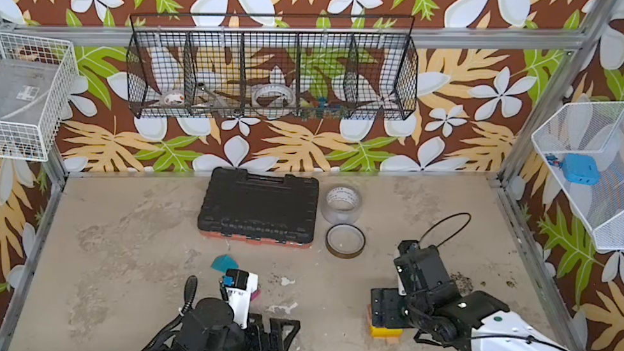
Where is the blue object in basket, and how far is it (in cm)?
(579, 168), 87.3 cm
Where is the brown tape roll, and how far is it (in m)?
(344, 240), 1.093 m
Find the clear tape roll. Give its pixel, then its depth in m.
(342, 203), 1.164 m
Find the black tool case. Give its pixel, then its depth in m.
(277, 210), 1.087 m
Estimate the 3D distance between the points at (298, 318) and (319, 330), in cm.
5.0
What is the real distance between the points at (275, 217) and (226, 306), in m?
0.426
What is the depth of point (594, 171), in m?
0.874
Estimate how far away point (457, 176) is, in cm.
126.3
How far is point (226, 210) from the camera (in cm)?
108.3
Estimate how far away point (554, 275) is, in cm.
108.7
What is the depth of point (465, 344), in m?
0.600
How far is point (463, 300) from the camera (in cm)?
62.9
